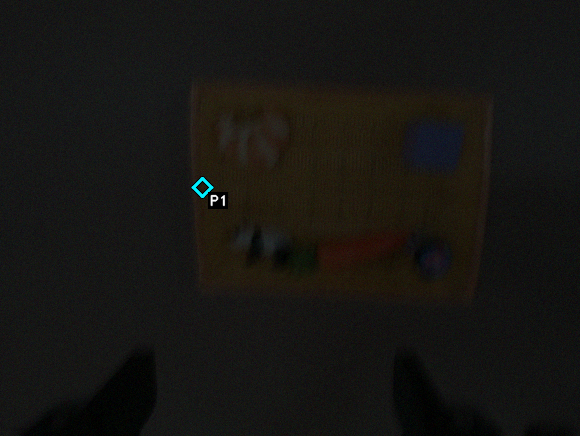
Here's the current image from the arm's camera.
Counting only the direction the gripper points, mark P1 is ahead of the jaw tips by 40.7 centimetres.
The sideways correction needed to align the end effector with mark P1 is 12.5 centimetres to the left.
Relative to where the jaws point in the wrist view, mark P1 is 7.7 centimetres up.
